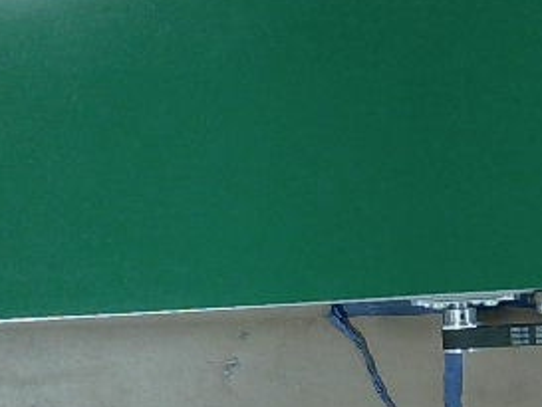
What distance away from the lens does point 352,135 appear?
0.425 meters

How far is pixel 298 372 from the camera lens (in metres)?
0.486

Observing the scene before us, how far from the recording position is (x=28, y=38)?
45.0cm

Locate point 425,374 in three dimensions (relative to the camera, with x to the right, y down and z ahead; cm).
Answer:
(8.1, 8.9, 47.6)

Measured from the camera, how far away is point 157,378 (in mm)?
496

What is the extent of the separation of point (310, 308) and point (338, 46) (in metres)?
0.140

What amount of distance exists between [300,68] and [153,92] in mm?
67

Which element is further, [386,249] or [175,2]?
[175,2]

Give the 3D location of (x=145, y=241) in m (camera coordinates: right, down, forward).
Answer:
(-0.056, 0.017, 0.431)

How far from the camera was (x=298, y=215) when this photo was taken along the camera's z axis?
16.67 inches

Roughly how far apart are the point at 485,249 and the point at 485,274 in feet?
0.039

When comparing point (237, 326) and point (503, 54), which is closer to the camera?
point (503, 54)

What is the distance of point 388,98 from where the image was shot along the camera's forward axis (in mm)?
425

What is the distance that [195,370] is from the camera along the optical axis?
0.493m

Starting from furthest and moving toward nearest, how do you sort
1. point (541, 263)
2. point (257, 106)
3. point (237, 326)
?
point (237, 326)
point (257, 106)
point (541, 263)

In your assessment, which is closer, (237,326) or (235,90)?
(235,90)

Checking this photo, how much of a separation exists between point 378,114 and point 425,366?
140 mm

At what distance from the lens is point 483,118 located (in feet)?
1.372

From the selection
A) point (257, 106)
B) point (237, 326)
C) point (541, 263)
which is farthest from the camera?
point (237, 326)

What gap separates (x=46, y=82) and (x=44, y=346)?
0.471 ft

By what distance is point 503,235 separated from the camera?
0.409 m

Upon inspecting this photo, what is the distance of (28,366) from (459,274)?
0.238m

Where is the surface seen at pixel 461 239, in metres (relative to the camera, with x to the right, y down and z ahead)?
(0.085, 0.015, 0.412)
